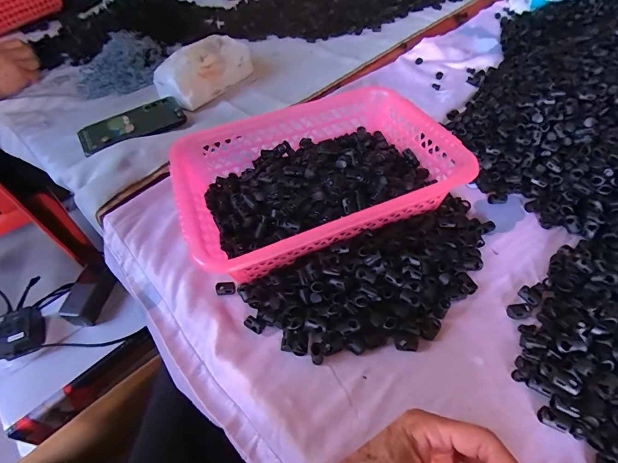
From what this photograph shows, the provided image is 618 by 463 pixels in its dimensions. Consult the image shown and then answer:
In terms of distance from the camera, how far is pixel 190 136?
42.2 centimetres

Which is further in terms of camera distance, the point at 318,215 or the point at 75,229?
the point at 75,229

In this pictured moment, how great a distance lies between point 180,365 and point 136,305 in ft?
1.464

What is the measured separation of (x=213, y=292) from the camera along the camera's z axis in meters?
0.369

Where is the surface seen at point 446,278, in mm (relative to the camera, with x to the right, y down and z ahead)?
(136, 47, 345)

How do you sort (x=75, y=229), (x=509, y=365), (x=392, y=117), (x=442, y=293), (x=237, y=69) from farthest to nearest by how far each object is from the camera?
(x=75, y=229) → (x=237, y=69) → (x=392, y=117) → (x=442, y=293) → (x=509, y=365)

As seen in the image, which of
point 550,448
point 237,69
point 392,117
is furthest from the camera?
point 237,69

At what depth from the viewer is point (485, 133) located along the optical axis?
0.481 metres

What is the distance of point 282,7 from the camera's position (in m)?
0.755

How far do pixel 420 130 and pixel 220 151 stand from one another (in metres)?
0.254

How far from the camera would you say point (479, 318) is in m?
0.332

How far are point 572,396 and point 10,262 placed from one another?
53.16 inches

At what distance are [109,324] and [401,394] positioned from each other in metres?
0.642

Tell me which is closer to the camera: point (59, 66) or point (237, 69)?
point (237, 69)

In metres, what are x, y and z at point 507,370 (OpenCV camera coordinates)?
(0.170, 0.119, 0.300)

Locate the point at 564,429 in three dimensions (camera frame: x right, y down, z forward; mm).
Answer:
(193, 150, 264)

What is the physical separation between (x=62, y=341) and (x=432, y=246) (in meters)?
0.713

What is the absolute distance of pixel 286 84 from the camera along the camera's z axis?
0.676 m

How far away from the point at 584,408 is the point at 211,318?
323 millimetres

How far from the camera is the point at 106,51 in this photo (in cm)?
68.9

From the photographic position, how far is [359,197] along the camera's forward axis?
1.217 ft

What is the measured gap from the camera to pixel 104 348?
0.684 meters
